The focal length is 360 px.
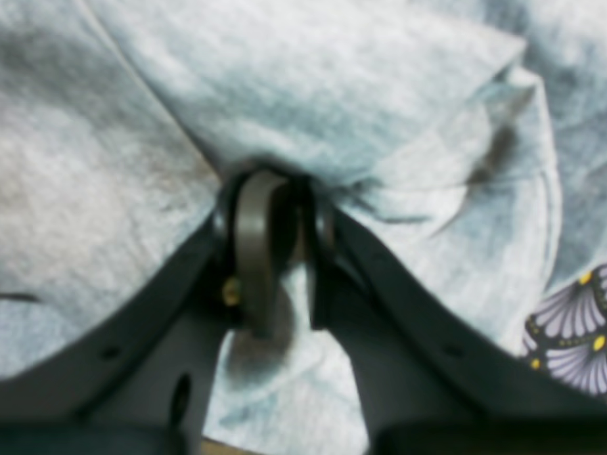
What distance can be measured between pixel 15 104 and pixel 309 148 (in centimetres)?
8.1

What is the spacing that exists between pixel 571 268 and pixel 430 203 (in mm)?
58

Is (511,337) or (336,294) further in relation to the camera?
(511,337)

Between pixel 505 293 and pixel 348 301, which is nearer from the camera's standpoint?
pixel 348 301

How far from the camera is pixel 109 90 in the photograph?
92 mm

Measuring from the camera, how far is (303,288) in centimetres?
11.3

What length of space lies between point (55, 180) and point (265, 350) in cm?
8.0

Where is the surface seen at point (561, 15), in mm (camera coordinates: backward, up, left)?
(-104, 60, -73)

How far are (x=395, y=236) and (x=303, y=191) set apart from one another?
34 millimetres

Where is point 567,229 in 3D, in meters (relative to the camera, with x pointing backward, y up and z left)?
(-0.124, -0.001, -0.088)

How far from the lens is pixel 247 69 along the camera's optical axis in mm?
89

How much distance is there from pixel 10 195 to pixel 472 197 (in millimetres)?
137

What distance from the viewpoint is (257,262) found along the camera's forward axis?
81mm

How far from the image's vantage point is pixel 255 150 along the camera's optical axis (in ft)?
0.336

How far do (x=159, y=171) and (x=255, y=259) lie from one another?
0.044 m

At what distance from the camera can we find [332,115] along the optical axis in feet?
0.313

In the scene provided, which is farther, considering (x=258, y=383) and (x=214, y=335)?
(x=258, y=383)

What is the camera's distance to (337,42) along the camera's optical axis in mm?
90

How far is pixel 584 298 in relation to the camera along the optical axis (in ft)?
0.434

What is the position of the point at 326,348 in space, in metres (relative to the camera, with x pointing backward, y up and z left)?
(-0.120, -0.040, -0.007)

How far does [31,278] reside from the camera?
0.331 ft
